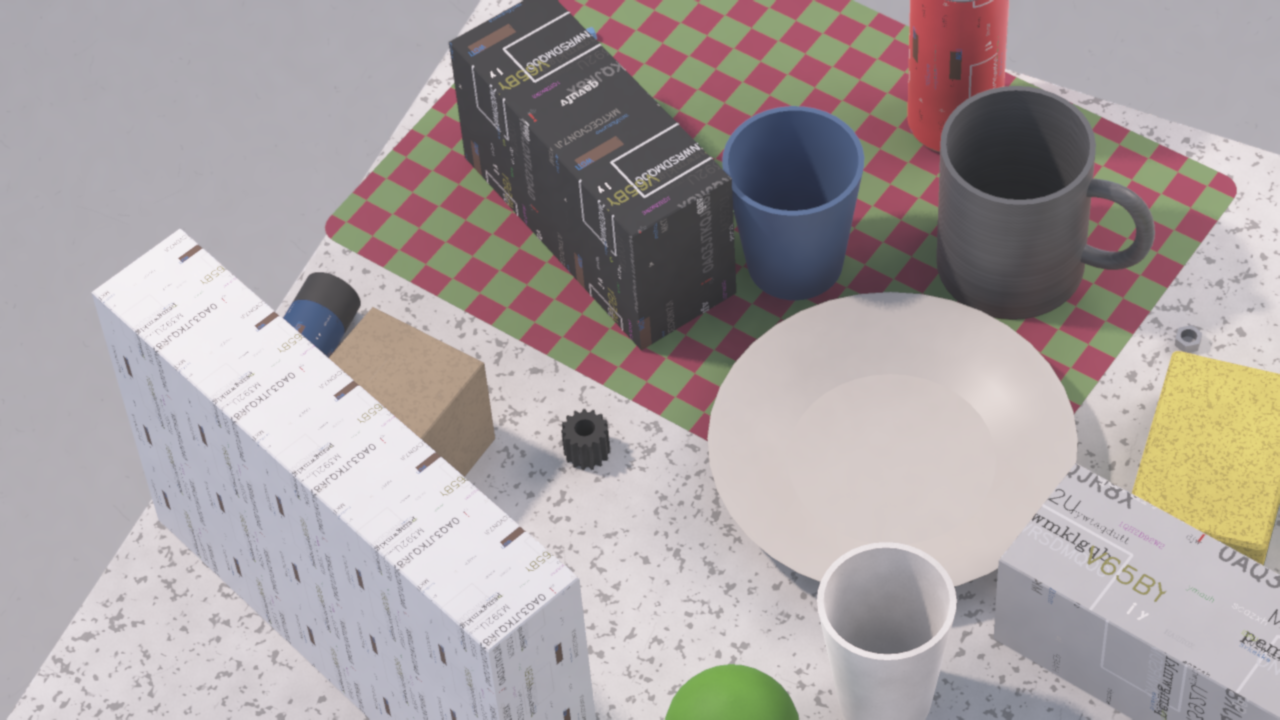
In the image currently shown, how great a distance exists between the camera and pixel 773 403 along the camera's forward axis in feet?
5.858

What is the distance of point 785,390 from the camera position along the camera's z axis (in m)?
1.791

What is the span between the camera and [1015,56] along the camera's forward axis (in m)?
3.173

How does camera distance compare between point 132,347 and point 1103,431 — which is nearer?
point 132,347

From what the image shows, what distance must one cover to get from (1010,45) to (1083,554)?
1590mm

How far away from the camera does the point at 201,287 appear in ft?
5.294

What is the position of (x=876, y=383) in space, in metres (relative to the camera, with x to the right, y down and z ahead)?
(0.125, 0.012, 1.798)

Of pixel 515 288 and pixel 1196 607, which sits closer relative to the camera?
pixel 1196 607

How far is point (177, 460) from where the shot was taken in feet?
5.504

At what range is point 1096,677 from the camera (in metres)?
1.668

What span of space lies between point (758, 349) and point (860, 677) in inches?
9.37

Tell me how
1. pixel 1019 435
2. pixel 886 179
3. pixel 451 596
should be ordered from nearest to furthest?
pixel 451 596 < pixel 1019 435 < pixel 886 179

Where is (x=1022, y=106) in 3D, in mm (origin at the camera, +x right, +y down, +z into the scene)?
(203, -134, 1800)

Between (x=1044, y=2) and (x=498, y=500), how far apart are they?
1.567 metres

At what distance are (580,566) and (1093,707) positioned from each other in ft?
0.889

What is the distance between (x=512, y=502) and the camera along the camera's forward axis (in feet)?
5.804

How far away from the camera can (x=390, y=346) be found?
1.747m

